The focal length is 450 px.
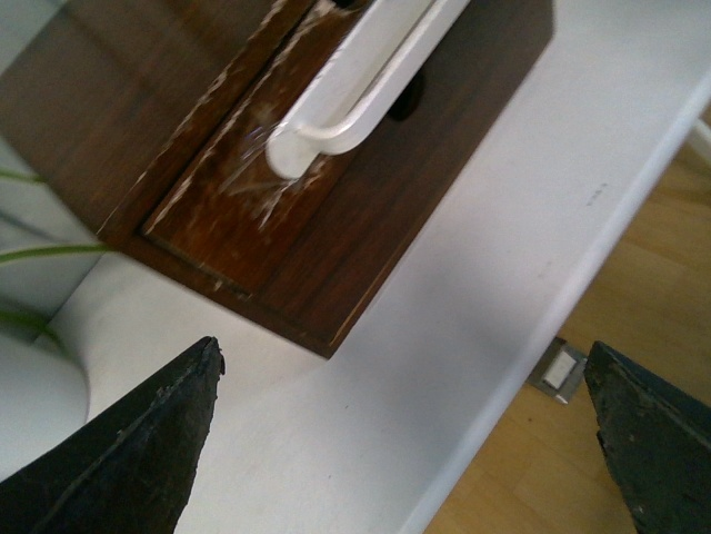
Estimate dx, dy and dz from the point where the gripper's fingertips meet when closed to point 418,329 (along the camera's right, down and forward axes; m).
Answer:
(0.038, 0.025, 0.239)

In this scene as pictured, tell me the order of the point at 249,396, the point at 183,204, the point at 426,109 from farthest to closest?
the point at 249,396
the point at 426,109
the point at 183,204

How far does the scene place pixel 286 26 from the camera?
0.666 ft

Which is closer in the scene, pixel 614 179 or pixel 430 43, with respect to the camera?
pixel 430 43

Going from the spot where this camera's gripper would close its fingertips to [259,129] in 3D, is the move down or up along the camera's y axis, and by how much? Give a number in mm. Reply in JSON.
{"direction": "up", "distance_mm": 88}

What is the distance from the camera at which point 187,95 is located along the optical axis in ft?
0.670

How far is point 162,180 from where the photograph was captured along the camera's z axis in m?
0.200

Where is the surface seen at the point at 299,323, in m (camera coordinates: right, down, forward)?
(-0.039, 0.035, 0.310)

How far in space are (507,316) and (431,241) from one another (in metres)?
0.089

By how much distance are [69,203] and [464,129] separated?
0.269 meters

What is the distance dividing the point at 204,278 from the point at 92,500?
0.183 m

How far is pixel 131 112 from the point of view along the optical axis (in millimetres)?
228

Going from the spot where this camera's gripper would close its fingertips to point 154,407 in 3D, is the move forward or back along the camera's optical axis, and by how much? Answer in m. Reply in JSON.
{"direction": "back", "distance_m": 0.028}

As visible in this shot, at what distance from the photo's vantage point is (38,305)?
0.535 metres

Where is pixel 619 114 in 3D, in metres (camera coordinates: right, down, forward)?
(0.202, -0.122, 0.336)

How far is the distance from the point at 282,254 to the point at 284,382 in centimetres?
15.0

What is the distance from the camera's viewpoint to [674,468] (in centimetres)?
7.5

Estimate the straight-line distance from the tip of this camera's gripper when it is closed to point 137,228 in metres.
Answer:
0.152

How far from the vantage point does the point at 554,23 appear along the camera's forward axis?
37.4cm

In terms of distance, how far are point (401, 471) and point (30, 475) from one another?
0.907 feet

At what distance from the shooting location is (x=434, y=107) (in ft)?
0.996

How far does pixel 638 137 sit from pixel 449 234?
15.2 cm

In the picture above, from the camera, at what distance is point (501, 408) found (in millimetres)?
296

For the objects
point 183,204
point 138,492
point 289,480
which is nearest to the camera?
point 138,492

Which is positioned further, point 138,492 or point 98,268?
point 98,268

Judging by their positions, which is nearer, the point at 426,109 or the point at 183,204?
the point at 183,204

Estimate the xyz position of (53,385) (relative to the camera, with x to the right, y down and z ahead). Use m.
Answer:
(-0.301, 0.112, 0.438)
